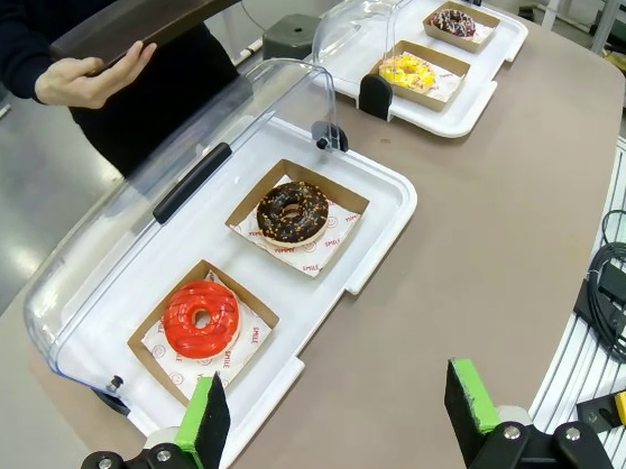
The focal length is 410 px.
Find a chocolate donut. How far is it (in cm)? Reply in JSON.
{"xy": [293, 212], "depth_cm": 51.8}
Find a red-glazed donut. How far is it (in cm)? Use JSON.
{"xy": [195, 342], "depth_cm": 43.7}
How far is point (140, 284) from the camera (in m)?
0.509
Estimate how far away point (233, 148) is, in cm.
37.0
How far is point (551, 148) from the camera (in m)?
0.593
